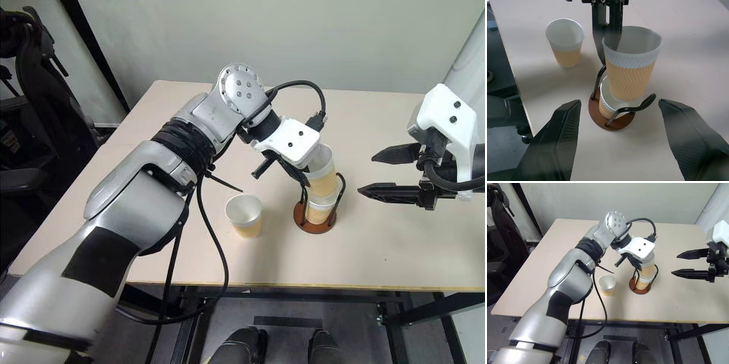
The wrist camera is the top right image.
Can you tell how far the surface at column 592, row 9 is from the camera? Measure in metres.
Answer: It's about 0.172 metres away.
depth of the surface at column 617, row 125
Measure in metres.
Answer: The depth is 0.311 metres.
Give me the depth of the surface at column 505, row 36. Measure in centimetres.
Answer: I'd estimate 36.6 centimetres.
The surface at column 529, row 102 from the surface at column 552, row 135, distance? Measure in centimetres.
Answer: About 28.4 centimetres apart.
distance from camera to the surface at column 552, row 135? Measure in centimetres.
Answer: 6.2 centimetres, roughly.
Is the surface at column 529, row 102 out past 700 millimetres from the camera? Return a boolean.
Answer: false
